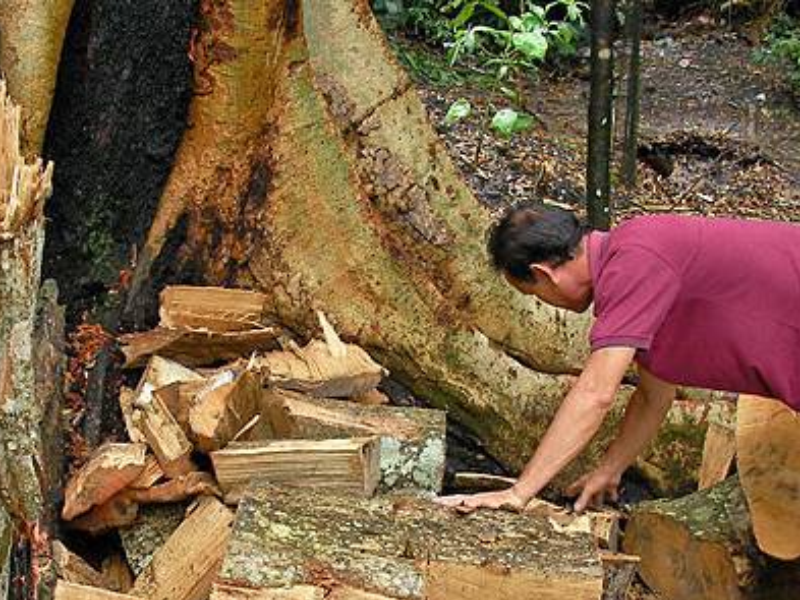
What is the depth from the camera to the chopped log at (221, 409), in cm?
384.6
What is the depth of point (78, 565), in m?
3.674
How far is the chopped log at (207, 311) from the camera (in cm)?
433.6
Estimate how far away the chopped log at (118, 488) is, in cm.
381.2
